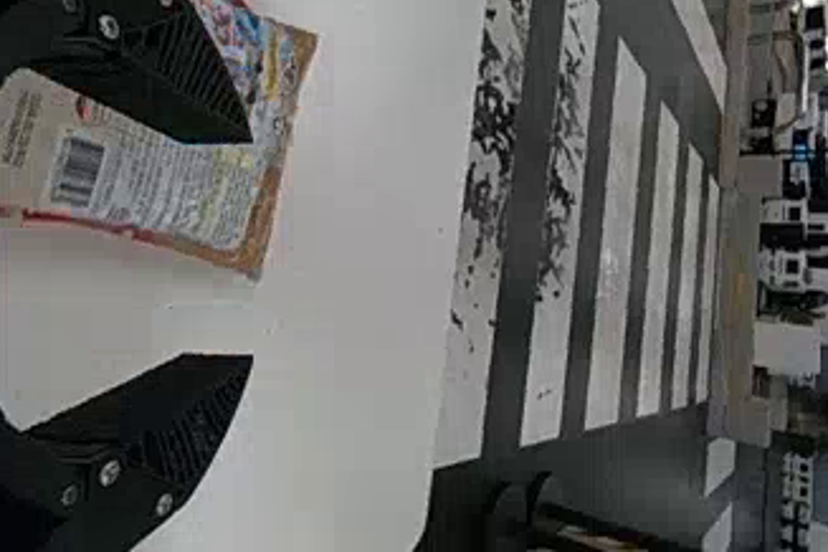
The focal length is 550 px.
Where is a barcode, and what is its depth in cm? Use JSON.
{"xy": [77, 178], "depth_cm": 25.6}
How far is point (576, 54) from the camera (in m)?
2.692
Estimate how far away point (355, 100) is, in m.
0.459
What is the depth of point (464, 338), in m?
1.964
